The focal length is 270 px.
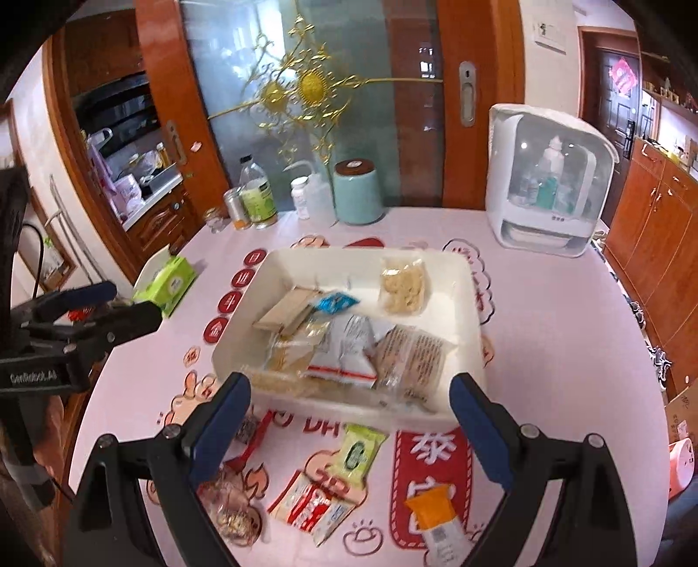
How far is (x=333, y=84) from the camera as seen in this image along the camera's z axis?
1.485 ft

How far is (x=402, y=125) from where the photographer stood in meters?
0.519

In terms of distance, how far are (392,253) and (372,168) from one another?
0.255 m

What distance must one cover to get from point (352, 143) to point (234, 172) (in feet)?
1.144

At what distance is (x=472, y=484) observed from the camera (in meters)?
0.229

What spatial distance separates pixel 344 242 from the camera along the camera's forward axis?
0.561 meters

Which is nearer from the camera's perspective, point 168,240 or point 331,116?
point 331,116

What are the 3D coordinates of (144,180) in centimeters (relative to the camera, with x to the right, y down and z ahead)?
(-123.7, -71.9, 112.6)

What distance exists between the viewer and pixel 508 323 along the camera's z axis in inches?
14.61

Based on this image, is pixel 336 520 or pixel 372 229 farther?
pixel 372 229

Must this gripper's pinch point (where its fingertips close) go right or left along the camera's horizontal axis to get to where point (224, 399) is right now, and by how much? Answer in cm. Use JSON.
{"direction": "left", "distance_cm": 4.9}

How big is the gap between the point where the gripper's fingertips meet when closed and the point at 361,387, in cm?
18.9

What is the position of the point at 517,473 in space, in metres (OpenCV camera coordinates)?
(0.049, 0.050, 0.054)

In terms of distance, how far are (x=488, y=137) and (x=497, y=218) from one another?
0.190 meters

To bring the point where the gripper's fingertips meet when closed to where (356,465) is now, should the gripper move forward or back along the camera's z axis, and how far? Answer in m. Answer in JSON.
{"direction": "forward", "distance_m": 0.128}

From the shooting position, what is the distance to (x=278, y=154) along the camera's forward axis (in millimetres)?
619

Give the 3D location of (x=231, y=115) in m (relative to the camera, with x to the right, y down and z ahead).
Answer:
(-0.310, -0.485, 0.525)

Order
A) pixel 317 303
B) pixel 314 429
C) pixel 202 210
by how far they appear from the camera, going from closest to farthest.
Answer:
pixel 314 429, pixel 317 303, pixel 202 210

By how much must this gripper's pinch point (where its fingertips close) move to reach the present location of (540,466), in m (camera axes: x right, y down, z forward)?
(0.055, 0.013, -0.077)

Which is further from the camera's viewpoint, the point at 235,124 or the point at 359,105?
the point at 235,124

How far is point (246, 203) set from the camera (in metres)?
0.604

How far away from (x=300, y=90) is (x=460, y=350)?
2.060ft

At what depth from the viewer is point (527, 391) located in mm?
293

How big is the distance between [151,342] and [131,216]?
3.527ft

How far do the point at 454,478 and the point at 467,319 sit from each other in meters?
0.198

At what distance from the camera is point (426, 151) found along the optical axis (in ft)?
1.829

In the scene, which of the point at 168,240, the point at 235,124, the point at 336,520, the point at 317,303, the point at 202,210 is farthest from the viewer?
the point at 168,240
